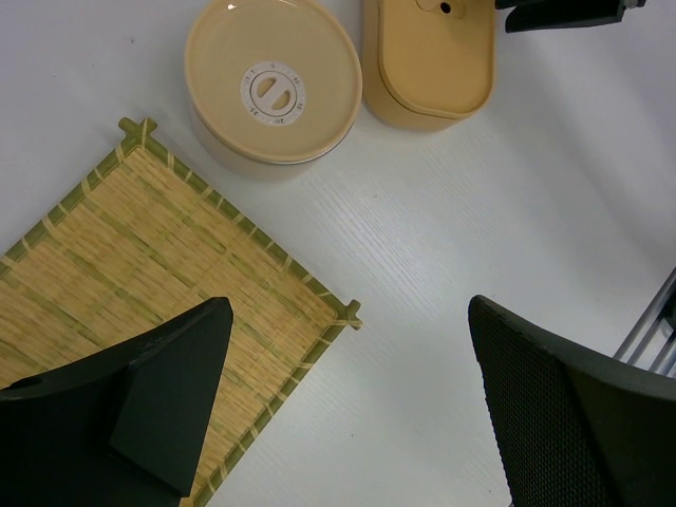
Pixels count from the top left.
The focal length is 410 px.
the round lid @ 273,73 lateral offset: 4.9 centimetres left
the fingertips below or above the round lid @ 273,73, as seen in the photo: below
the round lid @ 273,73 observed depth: 26.7 centimetres
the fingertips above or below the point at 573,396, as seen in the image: above
